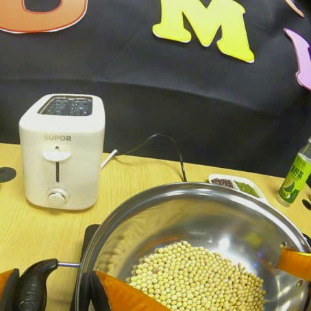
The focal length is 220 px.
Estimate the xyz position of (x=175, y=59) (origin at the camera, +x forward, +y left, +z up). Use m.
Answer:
(0.557, -0.080, 0.294)

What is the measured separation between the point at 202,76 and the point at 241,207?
0.476 meters

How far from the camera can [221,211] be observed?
0.241 metres

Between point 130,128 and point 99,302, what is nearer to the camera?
point 99,302

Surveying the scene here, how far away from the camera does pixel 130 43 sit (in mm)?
507

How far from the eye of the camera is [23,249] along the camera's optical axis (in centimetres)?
21.8

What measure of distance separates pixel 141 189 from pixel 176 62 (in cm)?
40.2

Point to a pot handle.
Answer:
(34, 303)

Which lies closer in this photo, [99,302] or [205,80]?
[99,302]

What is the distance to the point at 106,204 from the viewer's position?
35.4 centimetres

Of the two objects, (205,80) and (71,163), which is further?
(205,80)

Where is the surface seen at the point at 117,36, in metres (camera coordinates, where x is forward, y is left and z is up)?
(0.488, 0.059, 0.349)

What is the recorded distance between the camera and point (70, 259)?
22.8 centimetres

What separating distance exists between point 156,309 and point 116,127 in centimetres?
54.3

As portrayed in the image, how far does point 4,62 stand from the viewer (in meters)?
0.412

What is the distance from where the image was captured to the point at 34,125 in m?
0.242

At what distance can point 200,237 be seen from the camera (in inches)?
9.43

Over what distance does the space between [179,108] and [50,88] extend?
35.0cm
